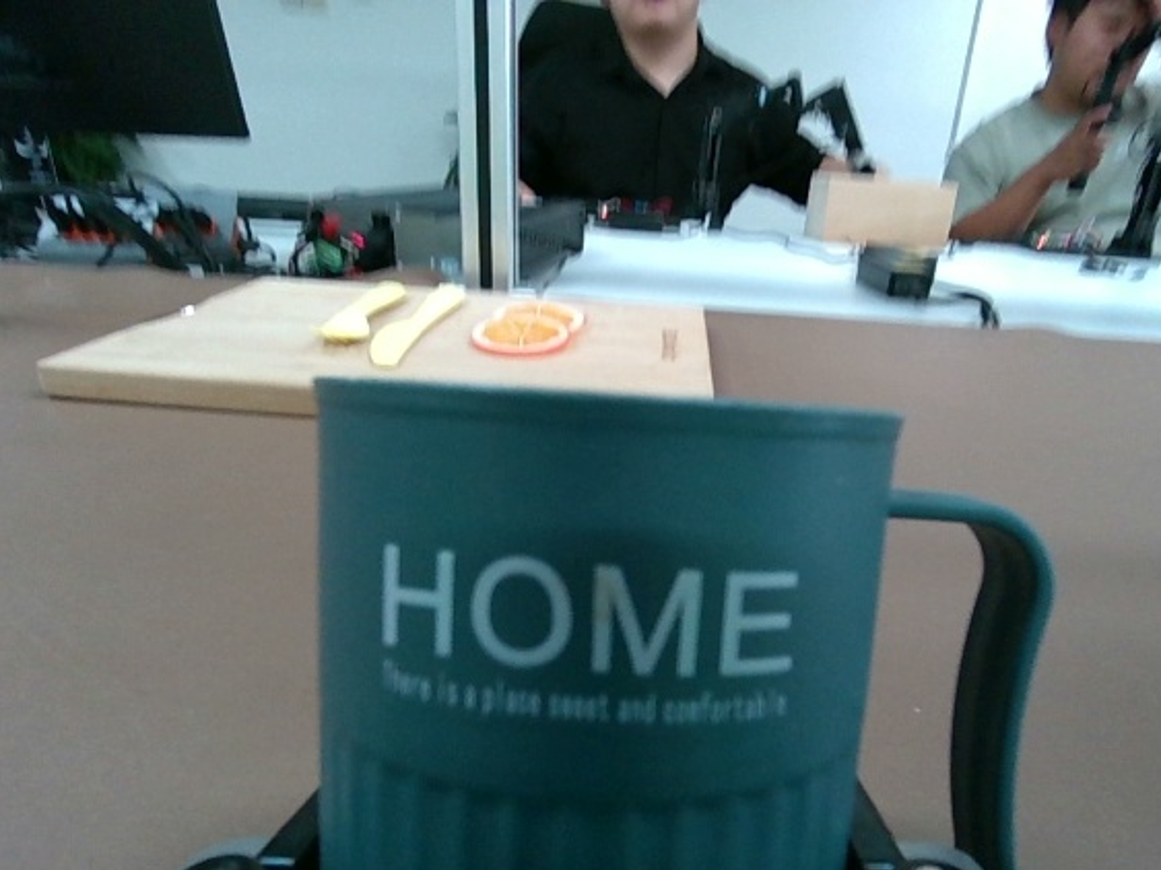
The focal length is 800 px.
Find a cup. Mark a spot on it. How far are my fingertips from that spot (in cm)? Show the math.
Where the fingertips would meet: pixel (597, 805), depth ~ 16.4 cm
Cup: pixel (596, 603), depth ~ 7.7 cm
Ahead = object depth - fingertip depth = 7.7 - 16.4 = -8.7 cm
Right of the fingertips ~ 0.5 cm
Down from the fingertips ~ -5.3 cm
Total distance = sqrt(ahead**2 + right**2 + down**2) = sqrt((-8.7)**2 + 0.5**2 + (-5.3)**2) = 10.2 cm
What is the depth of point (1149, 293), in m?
0.933
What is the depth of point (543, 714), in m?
0.078
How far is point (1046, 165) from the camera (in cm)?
127.9
